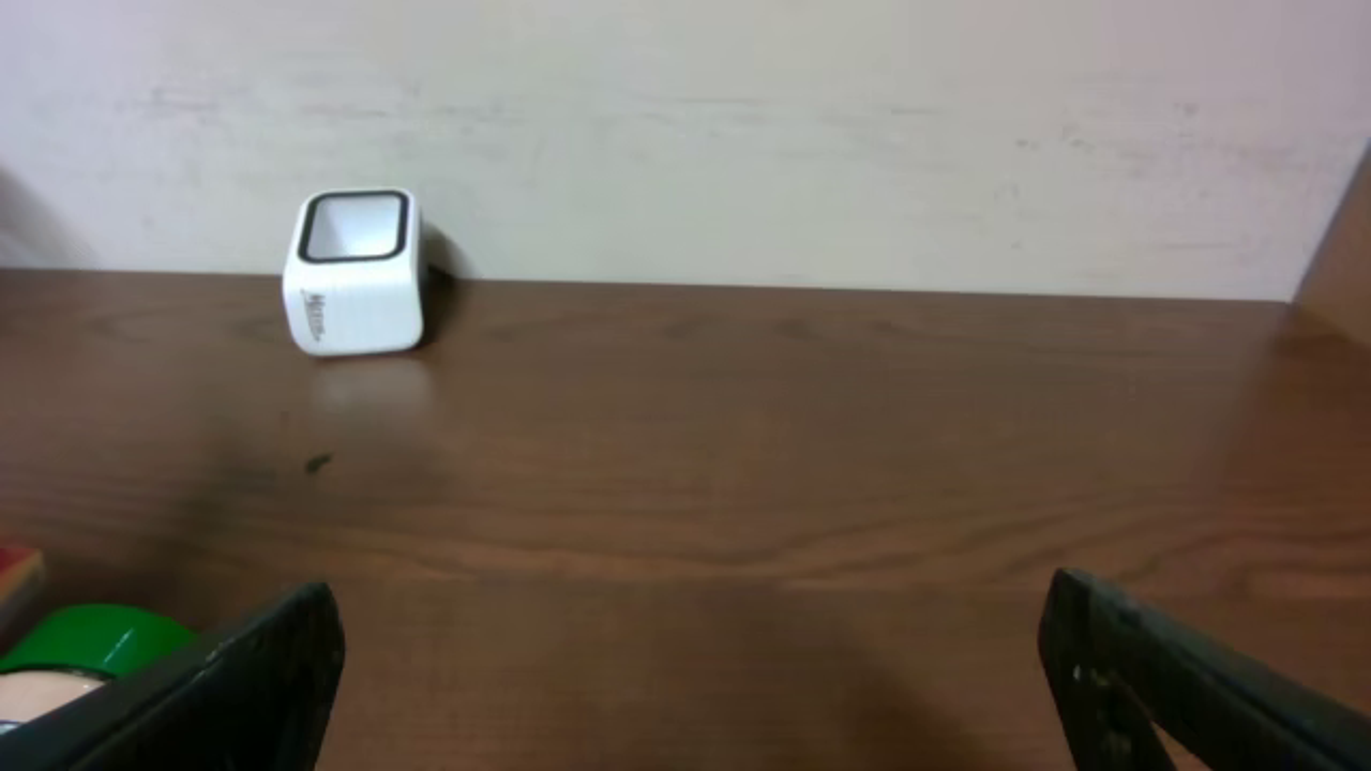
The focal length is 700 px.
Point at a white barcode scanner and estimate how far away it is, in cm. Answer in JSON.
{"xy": [354, 264], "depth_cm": 47.1}
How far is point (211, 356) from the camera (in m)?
0.487
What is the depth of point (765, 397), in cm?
45.5
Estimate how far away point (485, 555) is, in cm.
33.0
